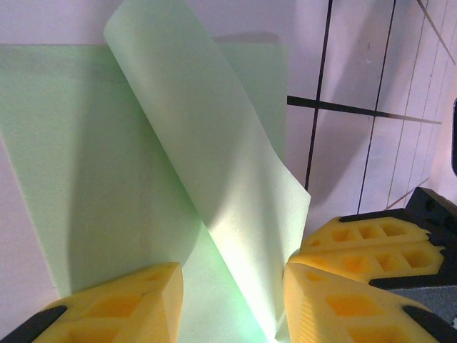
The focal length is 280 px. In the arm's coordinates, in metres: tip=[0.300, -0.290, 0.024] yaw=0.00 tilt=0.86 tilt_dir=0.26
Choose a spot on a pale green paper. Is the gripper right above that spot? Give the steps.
Pale green paper: at (158, 57)
Where the gripper would land: (198, 258)
Gap right in the image ≈ -0.017 m
Gap up in the image ≈ 0.067 m
Image right, in the arm's axes = (cos(yaw), sin(yaw)) = (cos(0.00), sin(0.00)) = (1.000, 0.000)
Image up, in the arm's axes = (-sin(yaw), cos(yaw)) = (0.000, 1.000)
Move = gap right × image right + gap up × image up = -0.017 × (1.000, 0.000) + 0.067 × (0.000, 1.000) = (-0.017, 0.067) m
Goal = tip + move = (0.300, -0.290) + (-0.017, 0.067) = (0.283, -0.223) m
Length of the move = √((-0.017)² + 0.067²) = 0.069 m
Lined up (within 0.02 m)? 0.069 ≥ 0.02, so no
